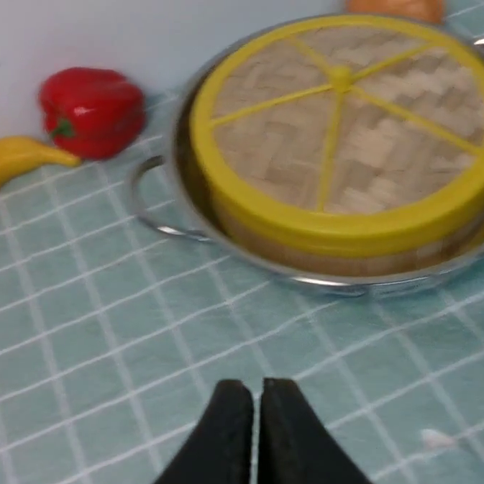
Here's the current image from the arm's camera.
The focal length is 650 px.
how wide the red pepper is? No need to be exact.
approximately 9 cm

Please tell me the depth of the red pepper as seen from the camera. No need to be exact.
approximately 55 cm

